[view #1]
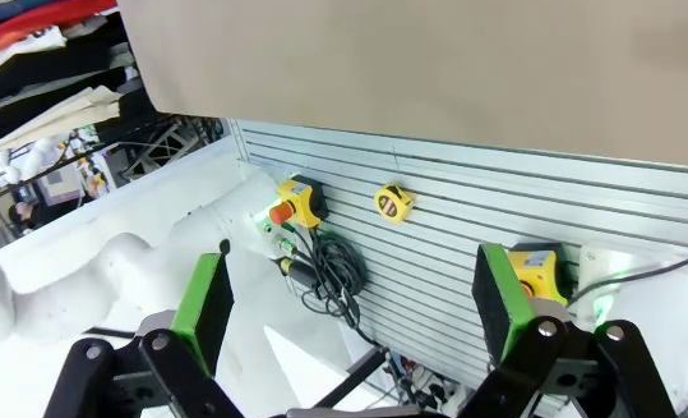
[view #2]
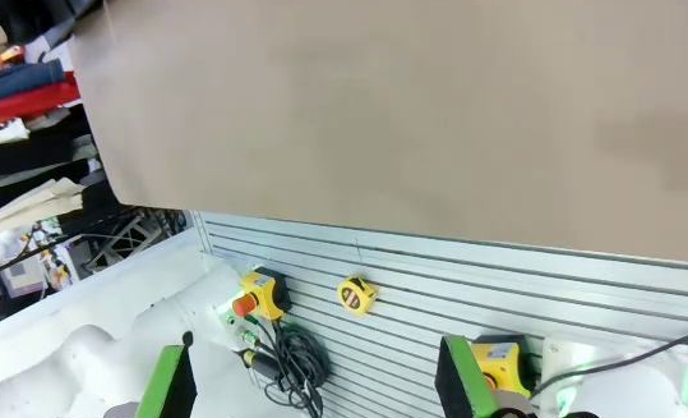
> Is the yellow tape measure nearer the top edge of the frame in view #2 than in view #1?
No
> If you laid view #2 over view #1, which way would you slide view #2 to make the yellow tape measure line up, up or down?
Up
